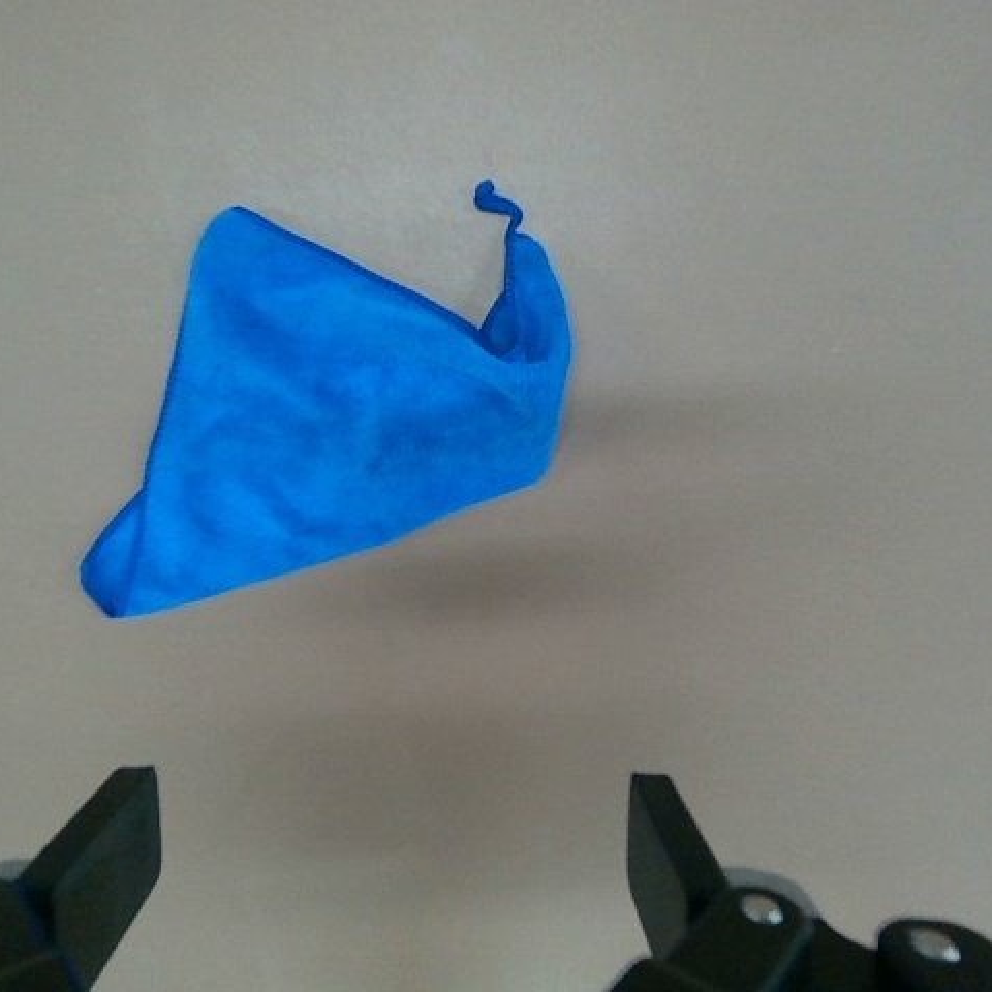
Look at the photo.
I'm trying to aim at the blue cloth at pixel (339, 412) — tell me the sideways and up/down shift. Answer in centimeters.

4.9 centimetres to the left, then 7.5 centimetres up.

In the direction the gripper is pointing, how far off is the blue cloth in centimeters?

28.8 centimetres.

